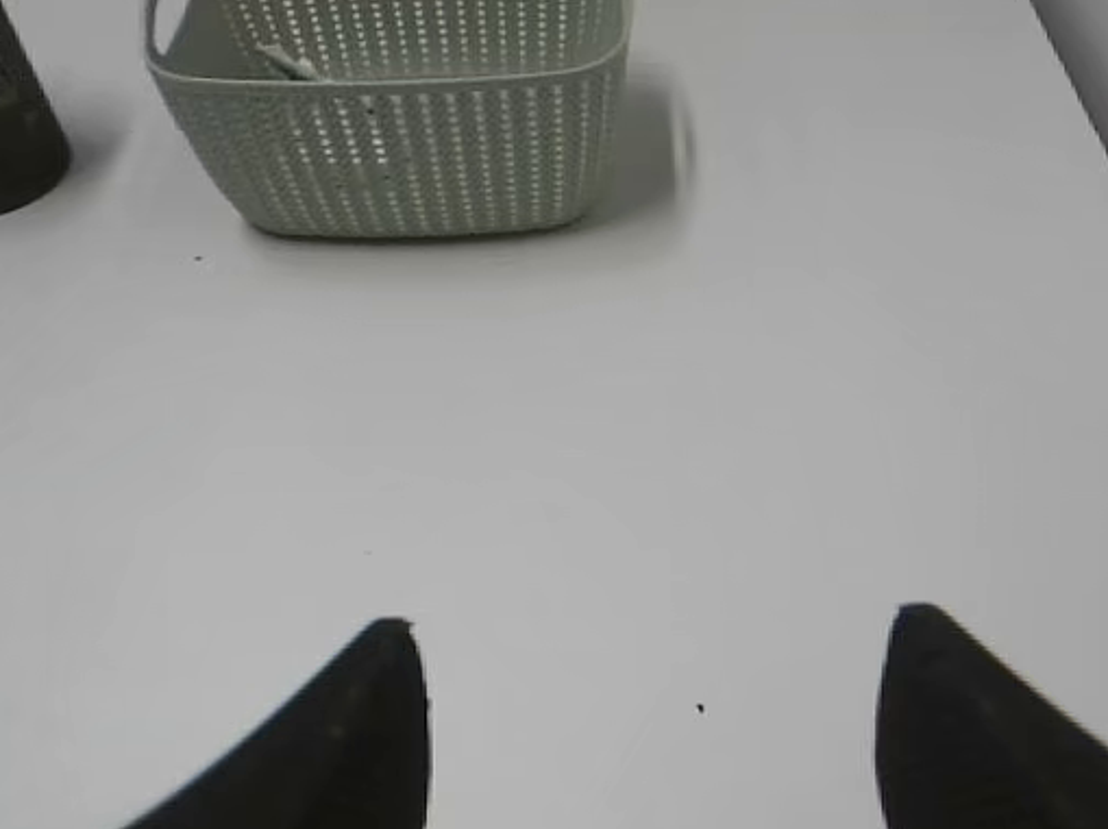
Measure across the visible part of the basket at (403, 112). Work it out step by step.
Physical size ≈ 18.3 cm
Opposite edges: (173, 116), (614, 116)
Size in pixels = 614 - 173 = 441 px
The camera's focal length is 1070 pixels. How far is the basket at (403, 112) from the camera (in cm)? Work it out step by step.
Depth = focal length × physical size / size in pixels = 1070 × 18.3 / 441 = 44.4 cm
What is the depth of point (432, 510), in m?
0.409
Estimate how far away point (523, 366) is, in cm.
45.5
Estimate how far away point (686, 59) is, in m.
0.598
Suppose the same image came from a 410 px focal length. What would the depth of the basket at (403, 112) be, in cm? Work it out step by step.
Depth = focal length × physical size / size in pixels = 410 × 18.3 / 441 = 17.0 cm
